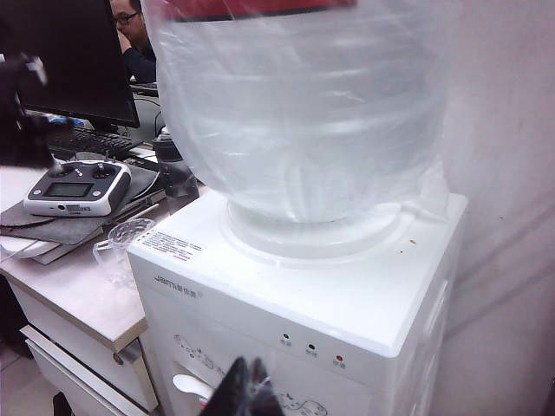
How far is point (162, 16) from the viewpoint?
28.6 cm

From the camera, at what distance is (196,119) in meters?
0.306

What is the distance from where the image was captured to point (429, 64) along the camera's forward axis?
11.18 inches

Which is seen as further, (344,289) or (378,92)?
(344,289)

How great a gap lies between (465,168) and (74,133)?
111.0cm

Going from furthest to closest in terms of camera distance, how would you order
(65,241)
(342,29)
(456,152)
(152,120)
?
(152,120) > (65,241) > (456,152) > (342,29)

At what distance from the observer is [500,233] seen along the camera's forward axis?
50.5cm

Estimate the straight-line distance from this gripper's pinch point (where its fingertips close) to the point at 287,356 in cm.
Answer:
26.2

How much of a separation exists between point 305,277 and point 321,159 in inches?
4.54

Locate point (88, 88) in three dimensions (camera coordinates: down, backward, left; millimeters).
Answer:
(-311, -1043, 512)

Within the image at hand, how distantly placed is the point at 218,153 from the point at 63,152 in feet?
3.019

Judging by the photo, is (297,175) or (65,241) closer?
(297,175)

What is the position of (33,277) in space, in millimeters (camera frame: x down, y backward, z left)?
(130, -723, 455)

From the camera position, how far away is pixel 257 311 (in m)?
0.337

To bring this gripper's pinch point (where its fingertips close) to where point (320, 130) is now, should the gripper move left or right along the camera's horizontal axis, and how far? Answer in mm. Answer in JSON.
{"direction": "right", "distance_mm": 36}

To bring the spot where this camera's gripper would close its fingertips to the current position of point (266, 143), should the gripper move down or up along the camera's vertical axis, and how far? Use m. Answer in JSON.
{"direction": "up", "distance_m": 0.084}

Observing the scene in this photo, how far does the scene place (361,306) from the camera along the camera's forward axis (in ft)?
1.053

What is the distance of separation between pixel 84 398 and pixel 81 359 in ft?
0.364

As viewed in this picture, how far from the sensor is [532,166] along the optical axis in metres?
0.452

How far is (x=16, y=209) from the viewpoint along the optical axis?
79.0cm

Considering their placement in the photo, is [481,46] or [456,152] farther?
[456,152]

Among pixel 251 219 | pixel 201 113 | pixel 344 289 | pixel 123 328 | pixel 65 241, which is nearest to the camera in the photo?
pixel 201 113

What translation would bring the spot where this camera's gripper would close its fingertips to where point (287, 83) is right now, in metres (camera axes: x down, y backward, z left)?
(-0.121, -0.173, -0.012)

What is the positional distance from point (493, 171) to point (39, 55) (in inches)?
46.02

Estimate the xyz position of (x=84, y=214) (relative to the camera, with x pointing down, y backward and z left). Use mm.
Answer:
(15, -763, 381)

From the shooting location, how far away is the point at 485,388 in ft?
2.047

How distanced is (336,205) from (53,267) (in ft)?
2.103
